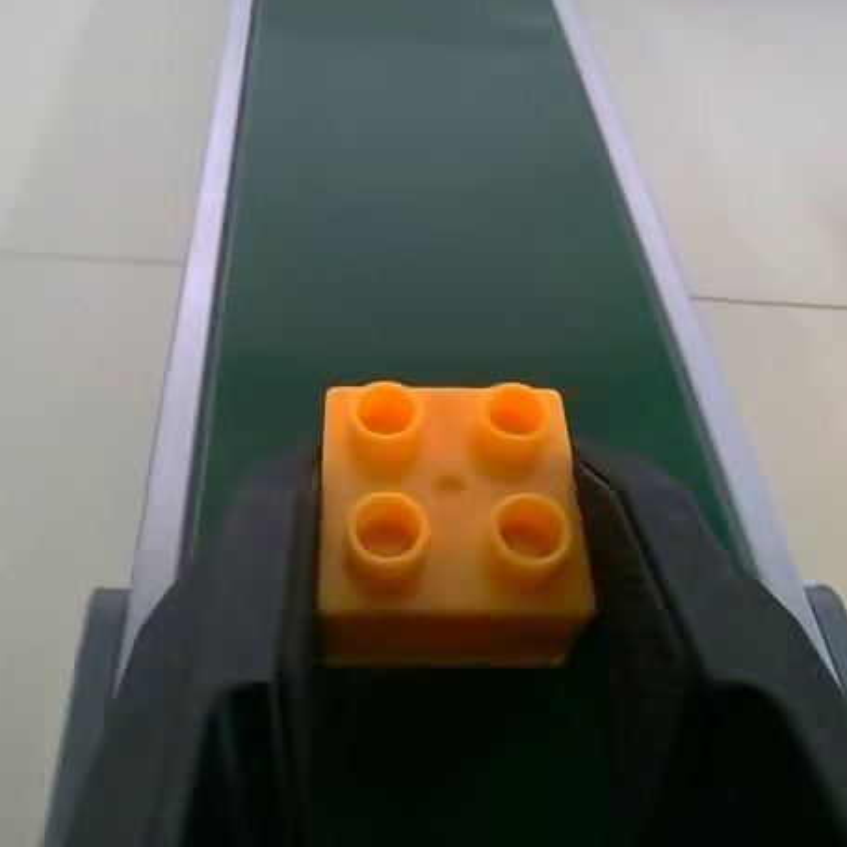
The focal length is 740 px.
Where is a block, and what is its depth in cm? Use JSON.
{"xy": [454, 521], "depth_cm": 8.5}
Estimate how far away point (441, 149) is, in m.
0.154
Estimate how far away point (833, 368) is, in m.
0.227
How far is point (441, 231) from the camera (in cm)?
14.0
